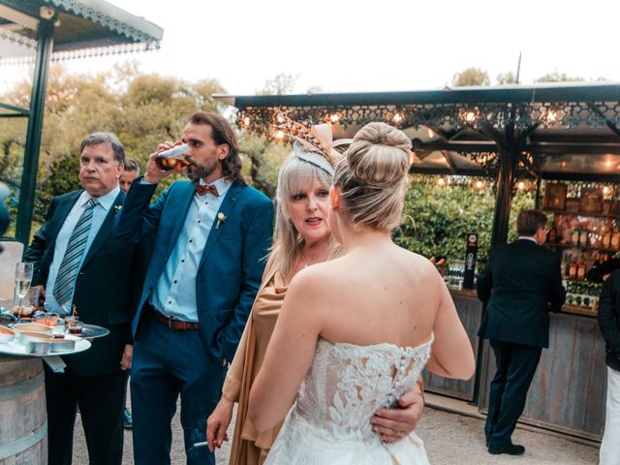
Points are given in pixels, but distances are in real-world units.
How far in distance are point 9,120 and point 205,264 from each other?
3.90m

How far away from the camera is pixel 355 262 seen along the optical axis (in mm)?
1369

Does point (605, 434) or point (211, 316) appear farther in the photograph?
point (605, 434)

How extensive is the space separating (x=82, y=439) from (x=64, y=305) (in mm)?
1549

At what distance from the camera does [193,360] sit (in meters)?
2.44

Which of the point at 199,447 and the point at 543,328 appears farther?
the point at 543,328

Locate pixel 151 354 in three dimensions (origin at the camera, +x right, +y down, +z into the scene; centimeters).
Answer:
(-69, 53, 250)

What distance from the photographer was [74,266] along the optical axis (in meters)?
2.90

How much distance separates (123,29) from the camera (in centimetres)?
526

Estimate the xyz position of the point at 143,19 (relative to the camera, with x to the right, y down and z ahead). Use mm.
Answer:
(-1569, -2008, 5391)

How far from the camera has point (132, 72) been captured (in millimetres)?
22031

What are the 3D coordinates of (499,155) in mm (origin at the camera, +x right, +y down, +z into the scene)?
(2191, -891, 6602)

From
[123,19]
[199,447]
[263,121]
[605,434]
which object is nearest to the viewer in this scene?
[199,447]

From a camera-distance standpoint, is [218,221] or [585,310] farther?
[585,310]

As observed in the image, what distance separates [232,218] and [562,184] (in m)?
7.04

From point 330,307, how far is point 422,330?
0.30 m

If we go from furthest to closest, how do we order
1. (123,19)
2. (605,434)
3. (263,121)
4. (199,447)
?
(263,121) → (123,19) → (605,434) → (199,447)

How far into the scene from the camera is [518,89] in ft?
15.8

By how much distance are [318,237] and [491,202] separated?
10301mm

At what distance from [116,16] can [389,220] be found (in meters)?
4.57

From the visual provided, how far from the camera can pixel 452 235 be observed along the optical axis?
38.0 feet

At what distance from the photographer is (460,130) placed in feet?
24.5

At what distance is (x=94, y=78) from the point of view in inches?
853
